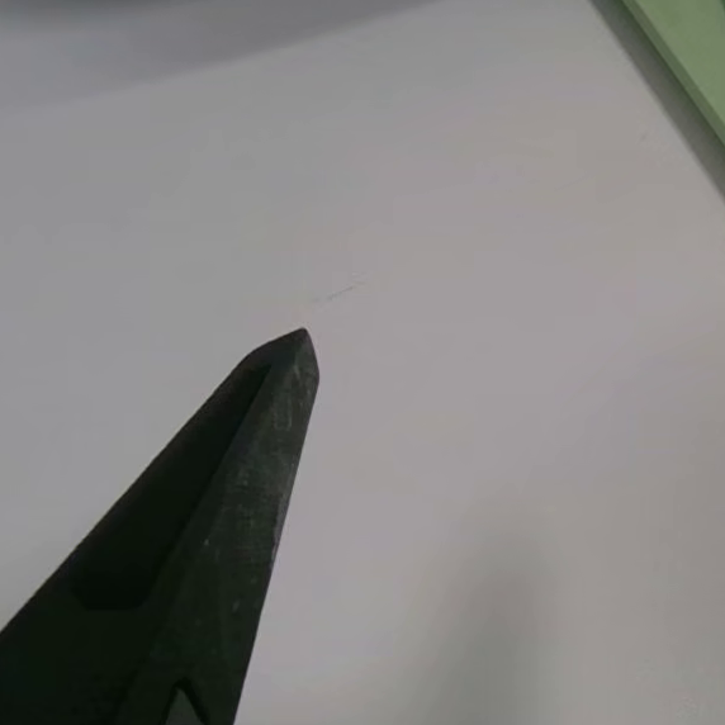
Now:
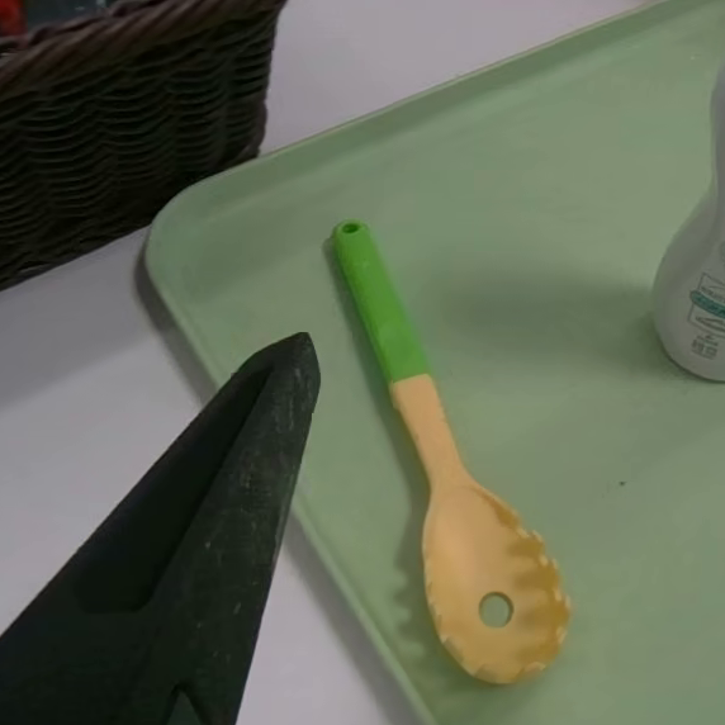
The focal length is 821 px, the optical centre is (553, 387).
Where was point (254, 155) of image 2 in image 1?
out of view
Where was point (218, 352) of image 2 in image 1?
out of view
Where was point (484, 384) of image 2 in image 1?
out of view
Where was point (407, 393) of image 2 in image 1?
out of view
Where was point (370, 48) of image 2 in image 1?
out of view
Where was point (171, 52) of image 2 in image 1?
out of view
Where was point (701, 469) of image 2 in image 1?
out of view
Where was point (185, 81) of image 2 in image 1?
out of view
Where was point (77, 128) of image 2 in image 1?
out of view
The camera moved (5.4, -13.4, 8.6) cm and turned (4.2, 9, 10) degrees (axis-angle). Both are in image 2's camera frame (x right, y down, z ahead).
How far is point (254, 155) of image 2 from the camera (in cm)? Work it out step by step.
In image 1: out of view, so can't triangulate
Depth by eye ≈ 31.9 cm
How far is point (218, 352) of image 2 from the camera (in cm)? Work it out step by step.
In image 1: out of view, so can't triangulate
Depth by eye ≈ 27.0 cm
